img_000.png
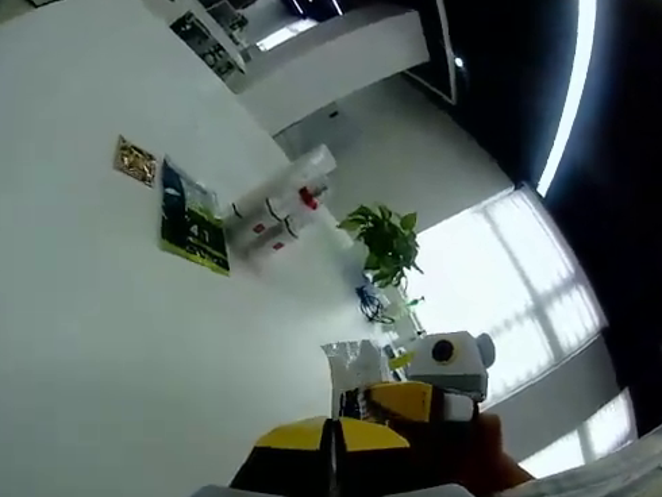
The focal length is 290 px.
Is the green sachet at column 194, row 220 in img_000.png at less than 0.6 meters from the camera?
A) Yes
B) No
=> A
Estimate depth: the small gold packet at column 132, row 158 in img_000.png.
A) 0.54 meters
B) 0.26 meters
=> B
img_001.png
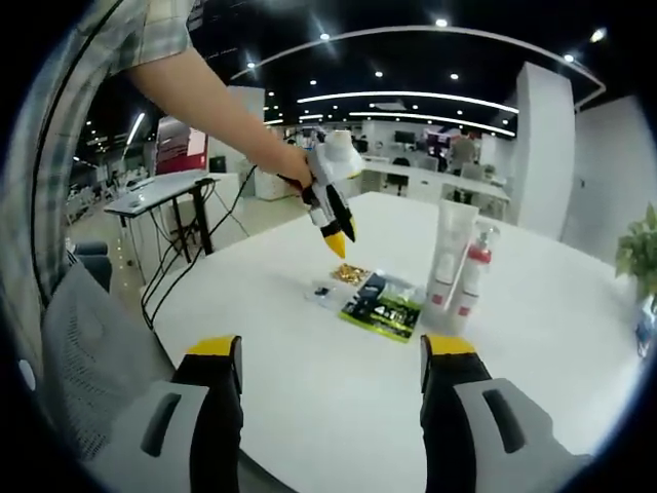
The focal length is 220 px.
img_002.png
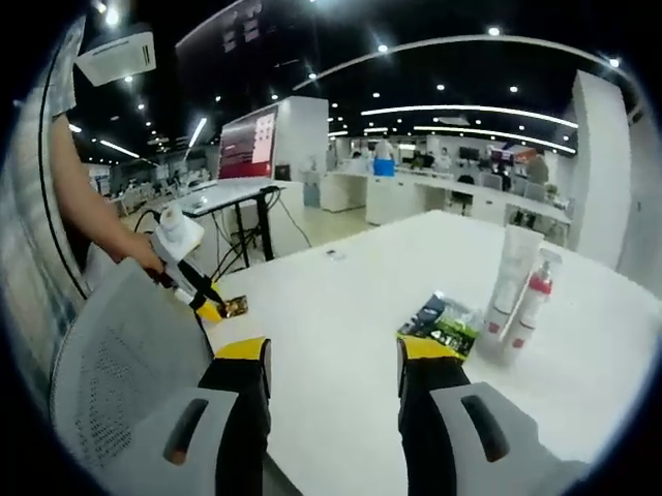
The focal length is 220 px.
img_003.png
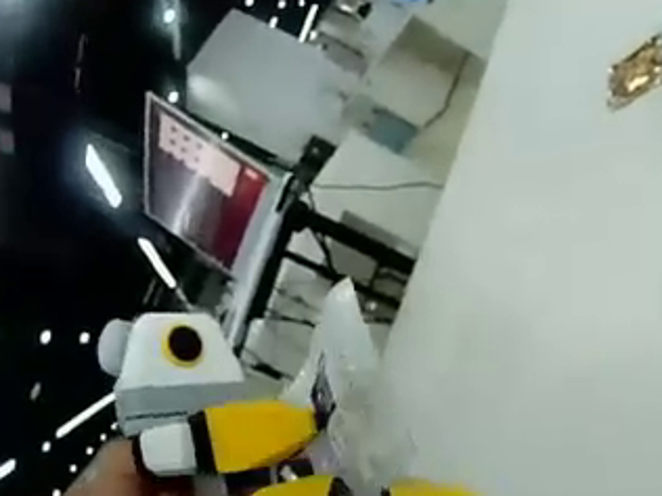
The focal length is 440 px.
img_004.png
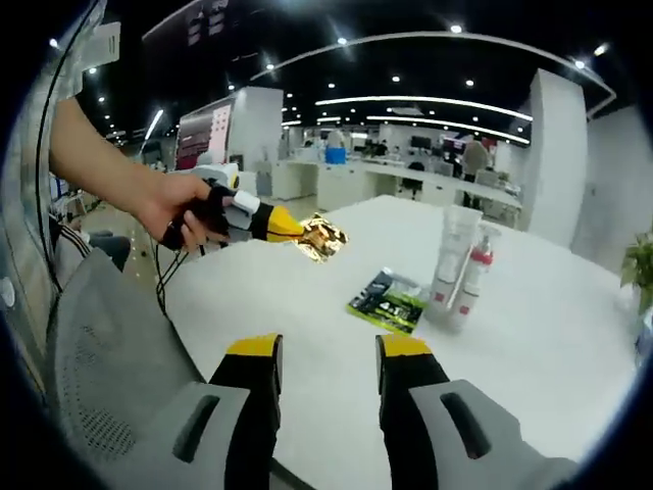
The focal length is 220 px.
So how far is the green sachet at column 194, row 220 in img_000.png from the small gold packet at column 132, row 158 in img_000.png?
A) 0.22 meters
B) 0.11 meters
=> B
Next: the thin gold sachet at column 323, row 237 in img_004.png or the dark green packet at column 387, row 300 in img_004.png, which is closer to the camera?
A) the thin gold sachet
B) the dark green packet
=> A
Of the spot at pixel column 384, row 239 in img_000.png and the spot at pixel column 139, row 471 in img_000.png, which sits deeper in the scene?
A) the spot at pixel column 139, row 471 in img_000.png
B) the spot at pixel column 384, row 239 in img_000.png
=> B
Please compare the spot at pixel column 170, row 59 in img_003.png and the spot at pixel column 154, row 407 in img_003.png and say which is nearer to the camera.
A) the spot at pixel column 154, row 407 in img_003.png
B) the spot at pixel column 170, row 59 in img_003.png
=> A
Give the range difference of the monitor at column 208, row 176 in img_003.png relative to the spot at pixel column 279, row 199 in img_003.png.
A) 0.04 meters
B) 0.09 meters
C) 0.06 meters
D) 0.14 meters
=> B
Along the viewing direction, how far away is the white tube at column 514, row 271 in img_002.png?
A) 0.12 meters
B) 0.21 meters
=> B
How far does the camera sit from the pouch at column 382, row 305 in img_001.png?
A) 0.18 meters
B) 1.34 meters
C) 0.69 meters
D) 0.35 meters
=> D
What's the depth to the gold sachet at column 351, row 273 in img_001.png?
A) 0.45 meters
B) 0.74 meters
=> A
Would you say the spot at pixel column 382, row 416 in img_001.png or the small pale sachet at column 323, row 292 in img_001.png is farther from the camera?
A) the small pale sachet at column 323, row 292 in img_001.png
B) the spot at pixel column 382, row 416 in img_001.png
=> A
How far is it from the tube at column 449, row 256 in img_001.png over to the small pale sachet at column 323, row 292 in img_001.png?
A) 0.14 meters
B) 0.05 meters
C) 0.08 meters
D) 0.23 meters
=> D
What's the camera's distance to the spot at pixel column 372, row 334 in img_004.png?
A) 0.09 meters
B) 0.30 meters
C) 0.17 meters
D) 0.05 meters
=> B
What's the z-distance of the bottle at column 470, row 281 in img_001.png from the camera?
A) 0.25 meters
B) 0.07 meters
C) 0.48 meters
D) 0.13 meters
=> A
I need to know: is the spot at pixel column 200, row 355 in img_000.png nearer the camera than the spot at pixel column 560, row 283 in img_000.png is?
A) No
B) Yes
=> B
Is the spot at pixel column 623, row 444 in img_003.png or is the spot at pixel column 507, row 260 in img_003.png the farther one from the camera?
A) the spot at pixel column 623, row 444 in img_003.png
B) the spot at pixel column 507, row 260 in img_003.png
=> B
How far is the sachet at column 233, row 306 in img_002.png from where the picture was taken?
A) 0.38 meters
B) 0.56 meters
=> A
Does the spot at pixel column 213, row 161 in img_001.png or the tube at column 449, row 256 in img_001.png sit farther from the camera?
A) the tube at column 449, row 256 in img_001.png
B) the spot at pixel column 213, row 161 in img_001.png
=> B
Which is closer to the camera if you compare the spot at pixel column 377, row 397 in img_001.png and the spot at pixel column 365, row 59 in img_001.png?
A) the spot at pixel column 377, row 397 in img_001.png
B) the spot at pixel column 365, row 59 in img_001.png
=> A
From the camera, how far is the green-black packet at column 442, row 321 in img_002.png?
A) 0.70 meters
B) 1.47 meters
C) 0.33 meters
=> C
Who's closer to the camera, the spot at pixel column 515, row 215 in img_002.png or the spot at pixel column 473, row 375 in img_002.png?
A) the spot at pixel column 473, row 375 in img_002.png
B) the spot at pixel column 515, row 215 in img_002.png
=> A
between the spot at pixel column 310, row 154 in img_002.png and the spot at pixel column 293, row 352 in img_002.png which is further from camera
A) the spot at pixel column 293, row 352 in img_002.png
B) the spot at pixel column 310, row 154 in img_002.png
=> B
